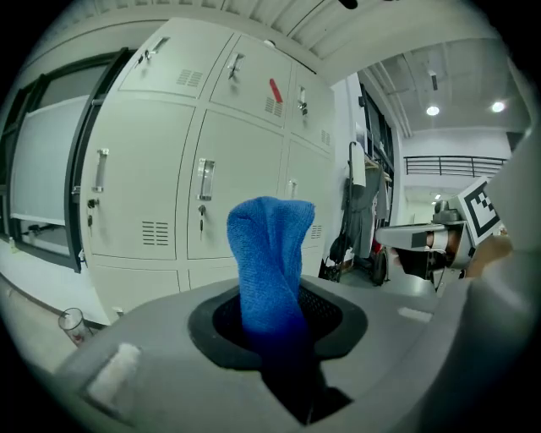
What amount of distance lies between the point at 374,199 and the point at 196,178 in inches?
54.81

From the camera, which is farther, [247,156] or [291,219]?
[247,156]

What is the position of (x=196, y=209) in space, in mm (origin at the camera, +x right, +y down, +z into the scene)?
(-187, -15, 292)

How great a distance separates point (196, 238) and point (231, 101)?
0.39 meters

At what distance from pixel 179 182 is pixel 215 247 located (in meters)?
0.19

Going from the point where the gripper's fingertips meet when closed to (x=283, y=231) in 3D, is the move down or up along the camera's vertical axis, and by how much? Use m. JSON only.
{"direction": "up", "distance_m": 0.043}

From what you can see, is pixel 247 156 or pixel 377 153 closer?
pixel 247 156

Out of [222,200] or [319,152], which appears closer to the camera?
[222,200]

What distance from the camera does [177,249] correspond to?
27.6 cm

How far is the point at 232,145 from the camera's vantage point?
31.4 cm

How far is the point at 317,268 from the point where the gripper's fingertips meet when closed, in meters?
0.59

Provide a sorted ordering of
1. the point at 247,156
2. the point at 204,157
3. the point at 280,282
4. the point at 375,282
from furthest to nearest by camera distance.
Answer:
the point at 375,282
the point at 247,156
the point at 204,157
the point at 280,282

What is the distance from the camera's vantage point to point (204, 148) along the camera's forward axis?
0.28 meters

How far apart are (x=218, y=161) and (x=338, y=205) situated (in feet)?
4.53

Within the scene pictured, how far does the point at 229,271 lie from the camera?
358 millimetres

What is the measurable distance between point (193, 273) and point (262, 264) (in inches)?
13.45

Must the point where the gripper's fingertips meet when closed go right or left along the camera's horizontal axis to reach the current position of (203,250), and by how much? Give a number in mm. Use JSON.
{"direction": "left", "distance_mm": 190}

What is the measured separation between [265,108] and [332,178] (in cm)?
42.1

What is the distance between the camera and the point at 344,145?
130.4cm

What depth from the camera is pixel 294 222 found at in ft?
0.26

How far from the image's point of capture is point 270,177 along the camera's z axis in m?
0.39

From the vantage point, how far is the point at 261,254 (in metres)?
0.07

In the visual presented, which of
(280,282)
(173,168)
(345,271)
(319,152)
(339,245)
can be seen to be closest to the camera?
(280,282)

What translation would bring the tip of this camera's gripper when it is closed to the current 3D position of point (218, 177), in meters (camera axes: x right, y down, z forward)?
(-0.145, -0.152, 0.200)

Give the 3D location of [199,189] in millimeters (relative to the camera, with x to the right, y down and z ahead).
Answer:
(-177, -63, 290)

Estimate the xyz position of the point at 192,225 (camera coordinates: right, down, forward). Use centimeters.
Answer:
(-19.9, 2.6, 29.0)

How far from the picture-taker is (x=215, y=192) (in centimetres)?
31.1
